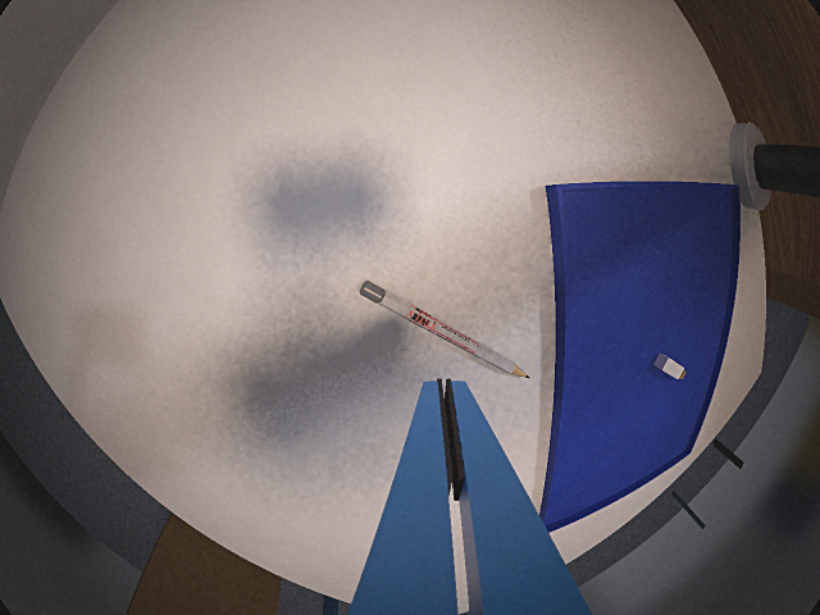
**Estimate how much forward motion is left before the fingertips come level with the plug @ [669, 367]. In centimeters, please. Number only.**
7.7

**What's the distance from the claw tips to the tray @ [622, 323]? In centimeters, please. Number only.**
16.4

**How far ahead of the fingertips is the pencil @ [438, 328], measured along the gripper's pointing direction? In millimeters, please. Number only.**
68

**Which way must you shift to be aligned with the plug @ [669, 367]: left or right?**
right

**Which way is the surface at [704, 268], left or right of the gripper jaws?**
right

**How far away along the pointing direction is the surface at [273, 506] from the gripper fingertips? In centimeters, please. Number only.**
3.5

